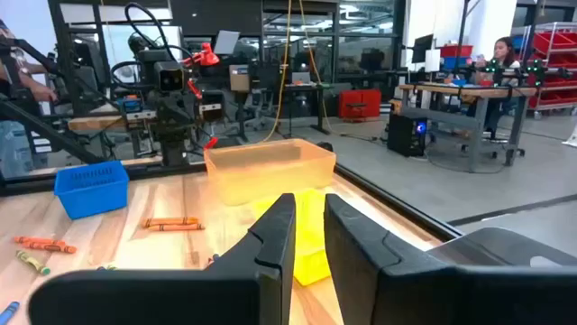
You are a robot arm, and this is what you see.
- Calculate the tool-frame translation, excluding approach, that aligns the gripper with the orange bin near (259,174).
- 6.2 centimeters to the left, 16.2 centimeters down
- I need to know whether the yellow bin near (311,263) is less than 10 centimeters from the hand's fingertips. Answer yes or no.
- no
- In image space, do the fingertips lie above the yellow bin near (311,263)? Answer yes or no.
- yes
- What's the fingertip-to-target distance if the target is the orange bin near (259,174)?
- 44.9 centimeters
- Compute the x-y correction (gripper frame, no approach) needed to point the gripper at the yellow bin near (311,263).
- 1.8 centimeters to the right, 16.9 centimeters down
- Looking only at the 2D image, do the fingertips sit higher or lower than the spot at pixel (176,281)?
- higher
